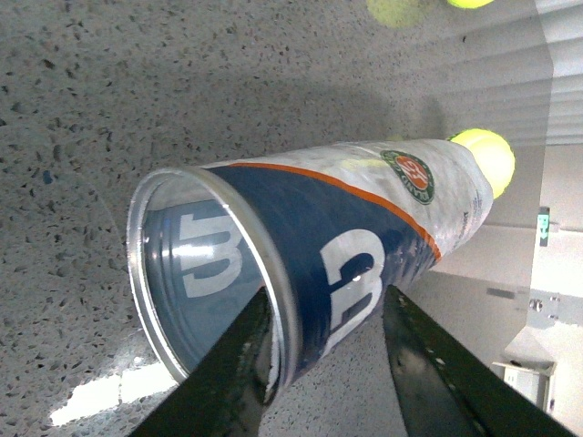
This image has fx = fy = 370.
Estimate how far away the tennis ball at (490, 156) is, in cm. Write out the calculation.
Physical span ≈ 5.6 cm
Endpoints: (469, 129), (510, 182)
Span in pixels = √((510 − 469)² + (182 − 129)²) = 67 px
Distance from the camera = focal length × physical span / span in pixels = 370 × 5.6 / 67 = 30.9 cm
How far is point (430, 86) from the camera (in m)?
0.337
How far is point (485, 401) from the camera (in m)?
0.061
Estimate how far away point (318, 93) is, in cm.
20.3
